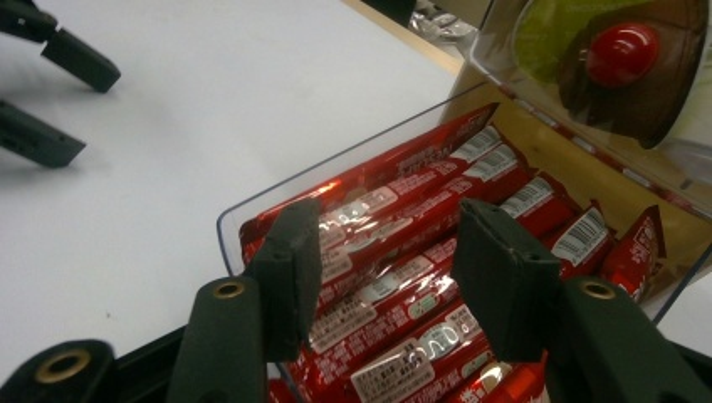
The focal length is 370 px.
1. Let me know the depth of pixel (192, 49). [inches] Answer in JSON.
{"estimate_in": 13.0}
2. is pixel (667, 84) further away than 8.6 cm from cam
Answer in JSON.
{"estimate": true}
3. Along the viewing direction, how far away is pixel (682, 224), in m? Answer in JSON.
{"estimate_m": 0.140}
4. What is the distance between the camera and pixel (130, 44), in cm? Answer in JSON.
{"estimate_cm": 31.5}
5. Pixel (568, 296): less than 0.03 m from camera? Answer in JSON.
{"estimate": false}
